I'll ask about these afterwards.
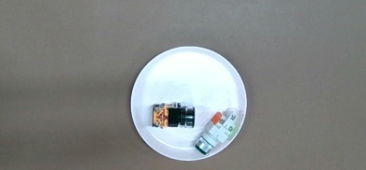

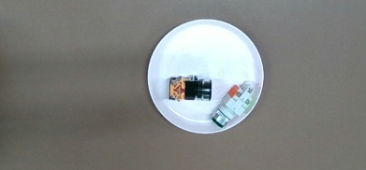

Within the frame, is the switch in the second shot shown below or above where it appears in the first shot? above
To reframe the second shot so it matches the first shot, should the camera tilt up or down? up
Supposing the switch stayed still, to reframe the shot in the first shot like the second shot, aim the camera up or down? down
